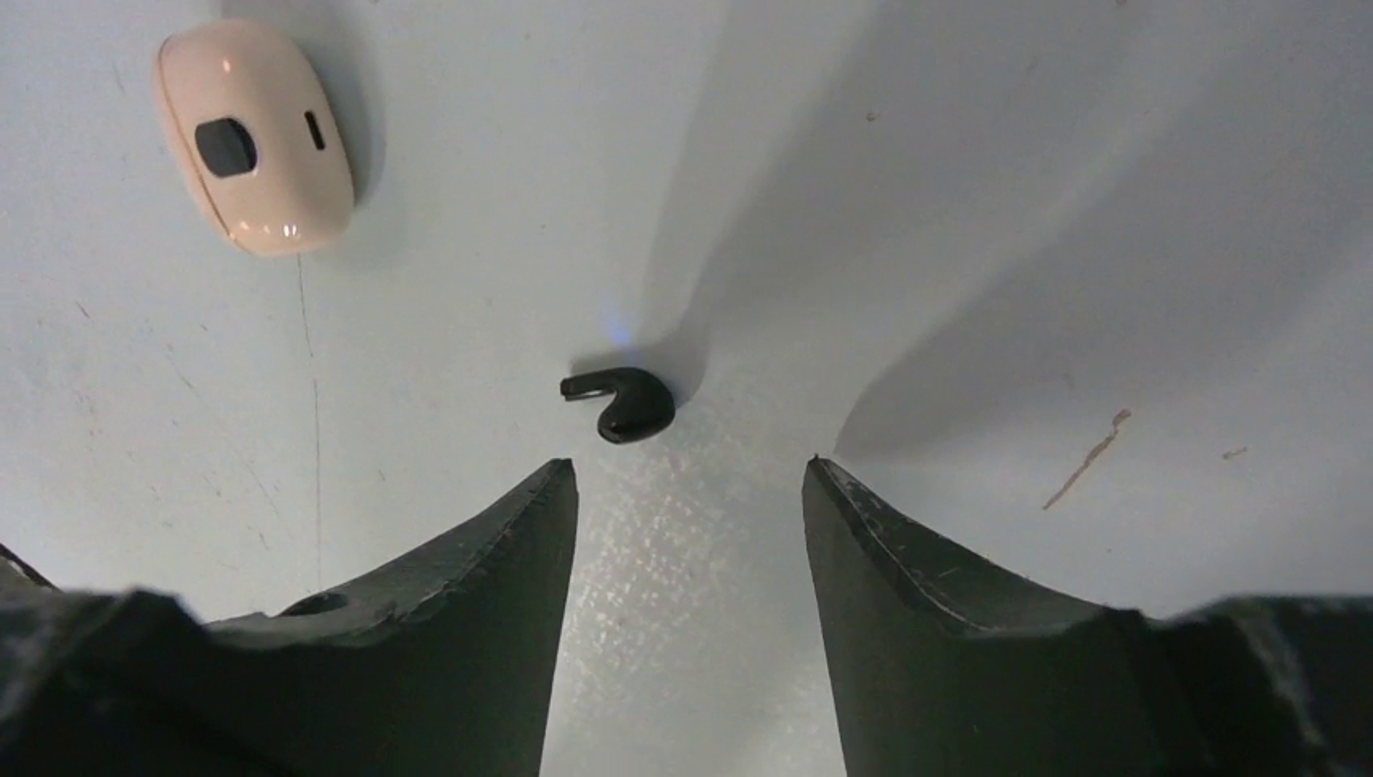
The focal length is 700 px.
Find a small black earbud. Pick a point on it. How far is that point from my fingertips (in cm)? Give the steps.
Where the fingertips would meet: at (689, 471), depth ≈ 14.9 cm
Small black earbud: at (641, 411), depth ≈ 16.3 cm
Forward = object depth − fingertip depth = 16.3 − 14.9 = 1.4 cm
Right of the fingertips ≈ -1.1 cm
Down from the fingertips ≈ -1.2 cm
Distance = √(forward² + right² + down²) = √(1.4² + (-1.1)² + (-1.2)²) = 2.1 cm
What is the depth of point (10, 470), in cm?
36.1
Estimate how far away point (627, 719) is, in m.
0.23
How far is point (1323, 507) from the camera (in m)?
0.12
